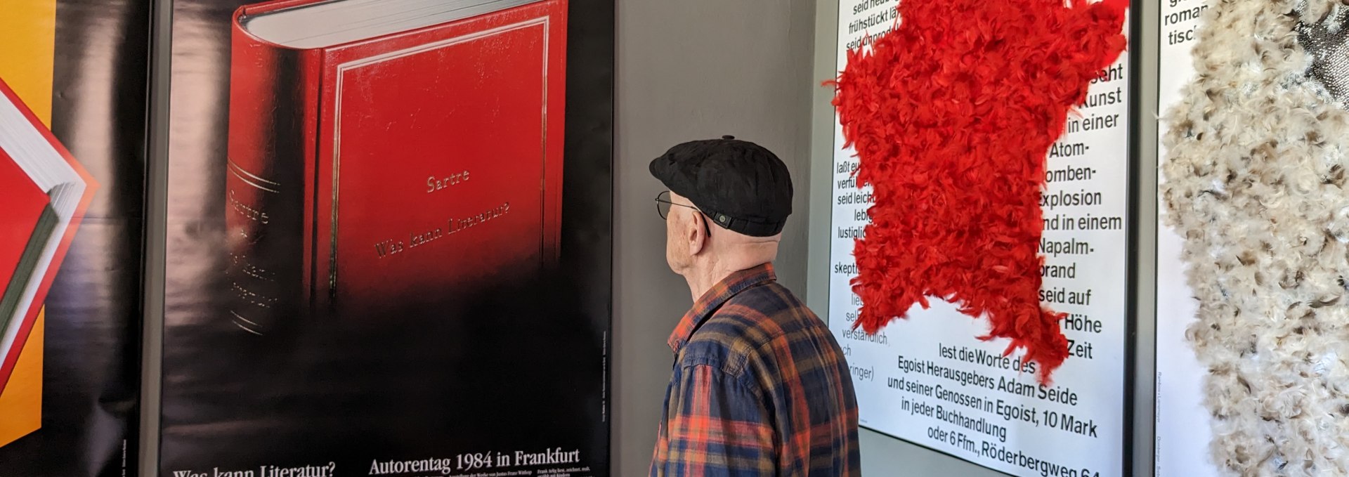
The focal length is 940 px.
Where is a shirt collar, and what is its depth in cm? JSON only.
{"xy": [717, 301], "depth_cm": 164.4}
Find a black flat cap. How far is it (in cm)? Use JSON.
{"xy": [730, 183], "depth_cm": 163.5}
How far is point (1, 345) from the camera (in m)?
2.025
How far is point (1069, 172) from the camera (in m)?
1.970
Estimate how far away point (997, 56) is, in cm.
213.4
